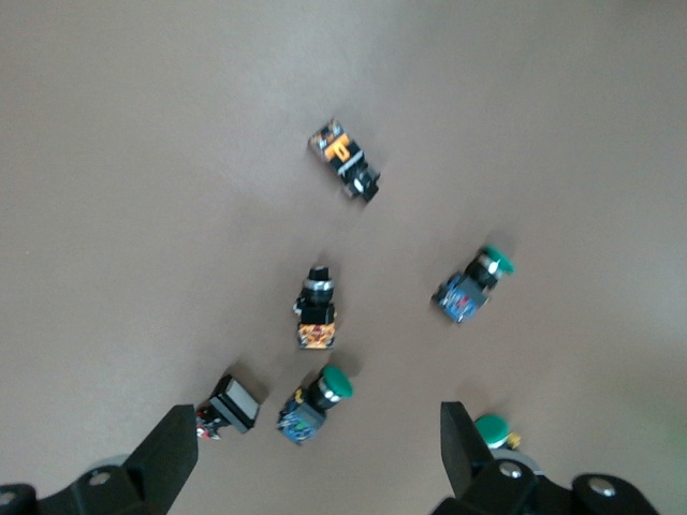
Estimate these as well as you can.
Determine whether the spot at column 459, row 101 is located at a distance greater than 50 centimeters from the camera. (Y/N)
N.

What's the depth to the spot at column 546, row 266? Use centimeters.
43.8 centimeters.

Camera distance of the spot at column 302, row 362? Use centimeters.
42.7 centimeters.

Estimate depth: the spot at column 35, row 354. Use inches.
15.5 inches.

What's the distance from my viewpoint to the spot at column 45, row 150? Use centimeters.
36.0 centimeters.

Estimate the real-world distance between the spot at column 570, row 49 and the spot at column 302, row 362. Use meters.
0.405 meters.

